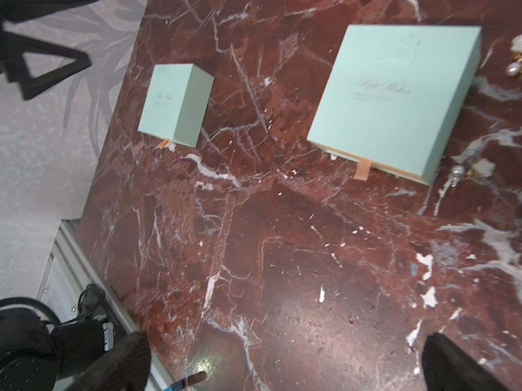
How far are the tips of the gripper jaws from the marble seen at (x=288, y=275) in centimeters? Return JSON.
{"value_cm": 16.9}
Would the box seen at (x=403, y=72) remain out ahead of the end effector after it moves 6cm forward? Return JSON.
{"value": true}
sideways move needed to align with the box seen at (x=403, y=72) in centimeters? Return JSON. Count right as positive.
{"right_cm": 8.1}
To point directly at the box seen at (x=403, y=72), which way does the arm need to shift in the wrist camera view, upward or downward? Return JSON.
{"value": "up"}
